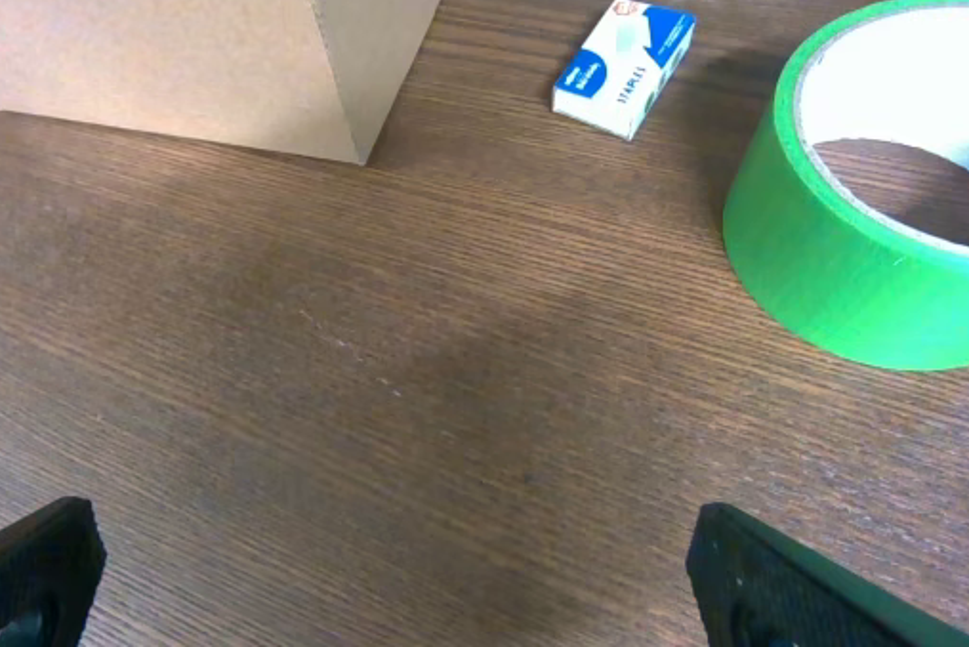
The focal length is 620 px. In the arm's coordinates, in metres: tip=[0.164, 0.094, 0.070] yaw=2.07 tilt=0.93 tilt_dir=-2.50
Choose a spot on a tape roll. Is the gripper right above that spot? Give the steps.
Tape roll: at (891, 294)
Spot straight below the gripper: (451, 573)
Offset right in the image ~ 0.112 m
Offset up in the image ~ 0.059 m
Image right, in the arm's axes = (cos(yaw), sin(yaw)) = (cos(2.07), sin(2.07)) = (-0.479, 0.878)
Image up, in the arm's axes = (-sin(yaw), cos(yaw)) = (-0.878, -0.479)
Move = offset right * image right + offset up * image up = 0.112 * (-0.479, 0.878) + 0.059 * (-0.878, -0.479) = (-0.105, 0.070) m
Target = tip + move = (0.164, 0.094) + (-0.105, 0.070) = (0.059, 0.164) m
Length of the move = sqrt((-0.105)**2 + 0.070**2) = 0.126 m
Lined up (within 0.02 m)? 0.126 >= 0.02, so no
